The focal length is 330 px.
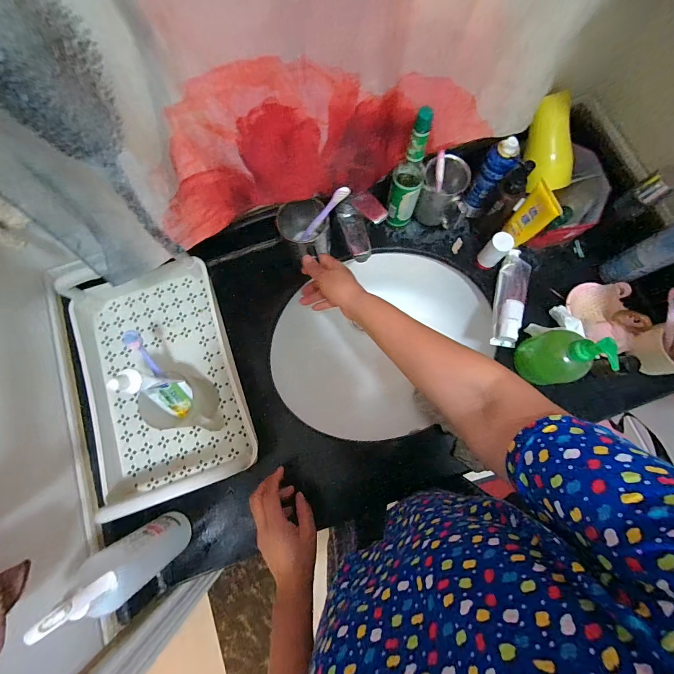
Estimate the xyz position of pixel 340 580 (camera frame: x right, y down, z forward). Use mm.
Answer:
(4, 261, 353)

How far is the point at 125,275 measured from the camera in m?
0.421

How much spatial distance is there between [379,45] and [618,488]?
0.431 meters

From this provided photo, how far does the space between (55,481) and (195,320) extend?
0.934 feet

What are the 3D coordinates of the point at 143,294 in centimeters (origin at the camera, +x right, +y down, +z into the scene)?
(-33.7, -7.5, 57.4)

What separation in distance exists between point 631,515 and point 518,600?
0.088 metres

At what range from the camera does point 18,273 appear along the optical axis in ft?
1.549

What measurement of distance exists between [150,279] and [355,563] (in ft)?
1.763

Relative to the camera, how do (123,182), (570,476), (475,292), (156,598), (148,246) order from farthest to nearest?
(475,292) > (156,598) > (148,246) > (123,182) > (570,476)

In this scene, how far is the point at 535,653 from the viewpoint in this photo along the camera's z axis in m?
0.183

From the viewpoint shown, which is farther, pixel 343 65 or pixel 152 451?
pixel 152 451

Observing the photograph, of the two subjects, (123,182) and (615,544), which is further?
(123,182)

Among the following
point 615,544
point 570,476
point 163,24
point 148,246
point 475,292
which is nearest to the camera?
point 615,544

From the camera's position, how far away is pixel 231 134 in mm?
380

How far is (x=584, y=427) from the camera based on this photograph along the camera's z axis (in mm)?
255

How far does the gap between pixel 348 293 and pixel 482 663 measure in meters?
0.375

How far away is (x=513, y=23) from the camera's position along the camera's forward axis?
1.183 ft

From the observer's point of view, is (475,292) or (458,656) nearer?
(458,656)

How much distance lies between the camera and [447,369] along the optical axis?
0.361 m

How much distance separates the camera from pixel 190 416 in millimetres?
459

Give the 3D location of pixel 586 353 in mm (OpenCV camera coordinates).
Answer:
(343, 23, 453)

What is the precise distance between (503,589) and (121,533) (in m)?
0.515

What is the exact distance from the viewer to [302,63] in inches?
12.75
